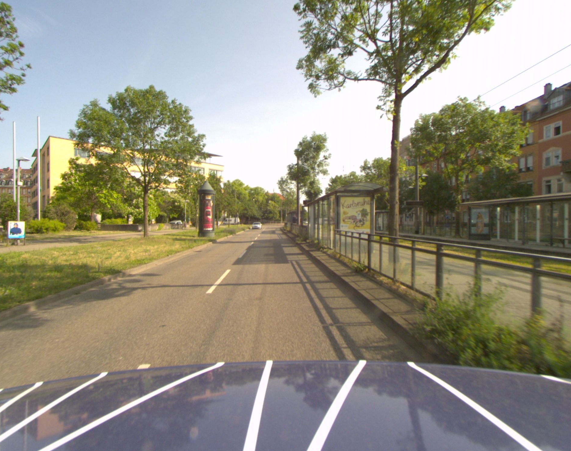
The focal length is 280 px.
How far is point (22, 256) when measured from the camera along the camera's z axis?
9.94 m

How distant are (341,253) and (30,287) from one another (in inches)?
346

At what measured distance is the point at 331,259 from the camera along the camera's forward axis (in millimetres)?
10273

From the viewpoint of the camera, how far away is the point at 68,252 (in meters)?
11.9

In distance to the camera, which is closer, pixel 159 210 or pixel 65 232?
pixel 65 232

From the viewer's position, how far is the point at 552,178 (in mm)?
36164

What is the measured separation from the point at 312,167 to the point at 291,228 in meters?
14.7

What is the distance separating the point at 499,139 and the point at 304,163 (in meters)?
12.9

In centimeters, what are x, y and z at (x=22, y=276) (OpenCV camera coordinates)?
(-736, 143, 727)

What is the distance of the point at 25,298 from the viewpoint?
543cm

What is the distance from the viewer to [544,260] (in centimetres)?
1206

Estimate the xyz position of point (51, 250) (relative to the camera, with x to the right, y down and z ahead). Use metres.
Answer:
(-10.58, 1.12, 11.83)

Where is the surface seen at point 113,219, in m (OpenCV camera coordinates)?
(-22.88, -0.84, 35.02)

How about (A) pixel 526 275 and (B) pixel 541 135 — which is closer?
(A) pixel 526 275

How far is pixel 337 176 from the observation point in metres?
56.0

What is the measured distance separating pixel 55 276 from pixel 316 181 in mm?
16668

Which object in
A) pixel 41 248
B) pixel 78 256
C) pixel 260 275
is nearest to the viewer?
pixel 260 275

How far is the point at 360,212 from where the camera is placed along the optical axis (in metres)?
10.7

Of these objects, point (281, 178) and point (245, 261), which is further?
point (281, 178)

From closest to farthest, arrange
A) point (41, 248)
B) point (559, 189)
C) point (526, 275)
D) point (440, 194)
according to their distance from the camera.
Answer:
1. point (526, 275)
2. point (41, 248)
3. point (559, 189)
4. point (440, 194)

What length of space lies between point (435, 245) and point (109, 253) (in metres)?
19.1

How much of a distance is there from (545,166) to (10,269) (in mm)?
51394

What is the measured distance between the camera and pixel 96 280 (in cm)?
711
